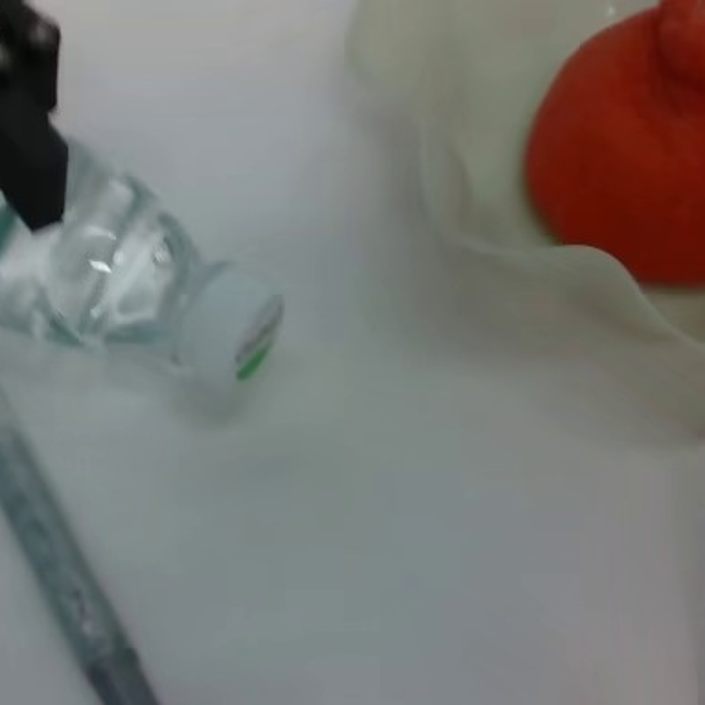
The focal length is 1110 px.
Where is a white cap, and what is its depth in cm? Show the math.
Position in the image: (229, 332)
Edge pixels: (200, 380), (258, 279)
Span in pixels = √((258 − 200)² + (380 − 279)²) = 116 px
Physical span ≈ 3.2 cm
Depth = focal length × physical span ÷ span in pixels = 1110 × 3.2 ÷ 116 = 30.6 cm
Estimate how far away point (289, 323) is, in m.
0.350
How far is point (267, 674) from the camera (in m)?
0.291
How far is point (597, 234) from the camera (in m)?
0.344
